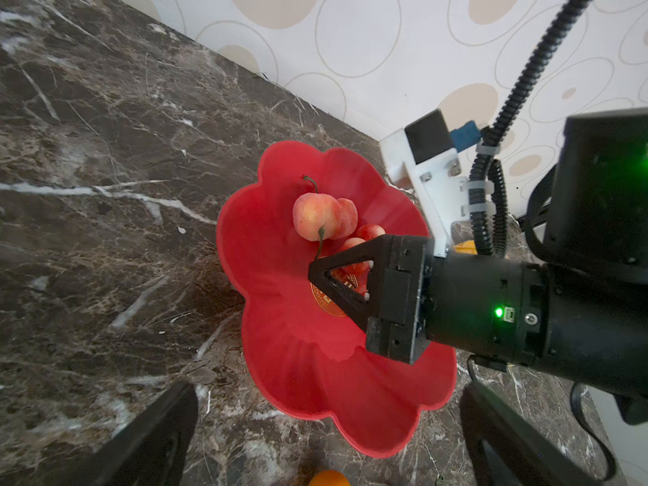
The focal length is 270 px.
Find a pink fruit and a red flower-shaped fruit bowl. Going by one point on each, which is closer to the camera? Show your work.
Pink fruit: at (316, 208), depth ≈ 24.3 cm
Red flower-shaped fruit bowl: at (316, 373), depth ≈ 21.1 cm
Compare the depths: 21.1 < 24.3
Answer: red flower-shaped fruit bowl
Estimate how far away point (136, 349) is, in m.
0.17
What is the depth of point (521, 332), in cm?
13.8
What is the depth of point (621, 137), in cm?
10.1
